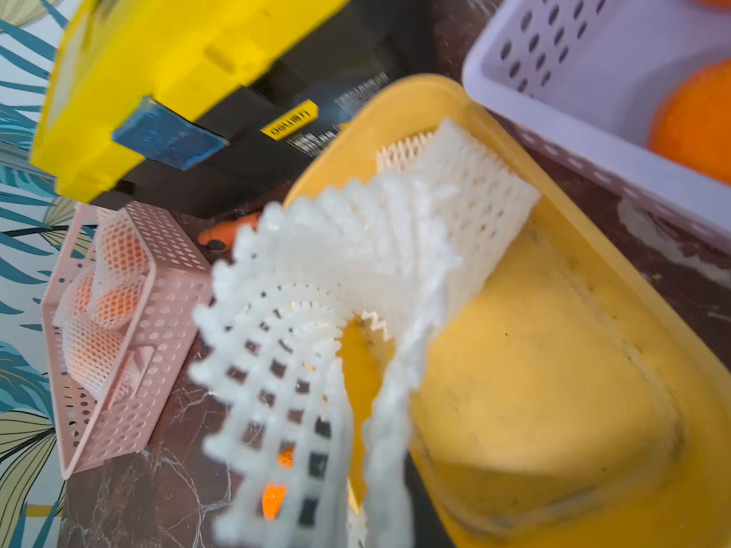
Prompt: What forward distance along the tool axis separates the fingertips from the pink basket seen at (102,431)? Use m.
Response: 0.182 m along the approach axis.

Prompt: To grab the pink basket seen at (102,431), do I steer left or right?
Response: I'd say left.

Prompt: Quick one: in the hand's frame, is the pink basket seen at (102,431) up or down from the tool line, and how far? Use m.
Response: It's 0.247 m down in the gripper's frame.

